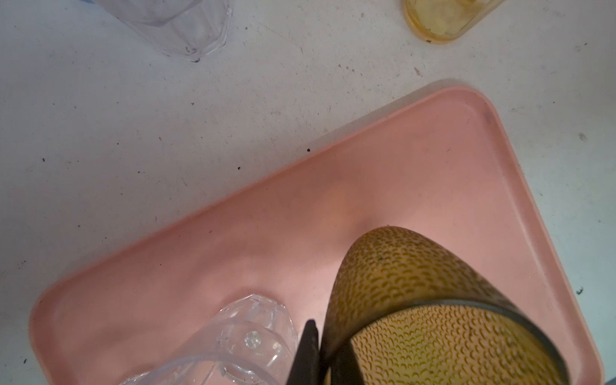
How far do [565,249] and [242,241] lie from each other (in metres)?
0.269

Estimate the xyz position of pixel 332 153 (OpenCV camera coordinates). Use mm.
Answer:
(20, -29, 197)

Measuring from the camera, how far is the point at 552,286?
0.193 meters

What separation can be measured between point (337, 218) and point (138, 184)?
158mm

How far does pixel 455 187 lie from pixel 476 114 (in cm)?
5.8

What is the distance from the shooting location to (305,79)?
201mm

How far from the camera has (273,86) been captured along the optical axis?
20.1cm

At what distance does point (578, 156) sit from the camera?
0.197m

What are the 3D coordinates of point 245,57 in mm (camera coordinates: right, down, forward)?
(-49, -100, 202)

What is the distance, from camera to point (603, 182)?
0.196 meters

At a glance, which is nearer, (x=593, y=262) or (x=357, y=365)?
(x=357, y=365)

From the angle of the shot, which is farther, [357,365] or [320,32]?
[320,32]

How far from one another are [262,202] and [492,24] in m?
0.233

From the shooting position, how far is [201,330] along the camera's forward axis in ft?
0.633

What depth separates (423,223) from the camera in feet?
0.642

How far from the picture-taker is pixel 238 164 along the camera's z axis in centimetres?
20.1

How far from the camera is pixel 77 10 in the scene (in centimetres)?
20.5

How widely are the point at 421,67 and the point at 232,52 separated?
0.500 feet

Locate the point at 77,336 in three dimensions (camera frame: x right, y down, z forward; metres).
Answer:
(-0.175, 0.102, 0.199)

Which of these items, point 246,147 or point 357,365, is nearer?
point 357,365

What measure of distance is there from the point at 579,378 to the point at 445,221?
0.551ft
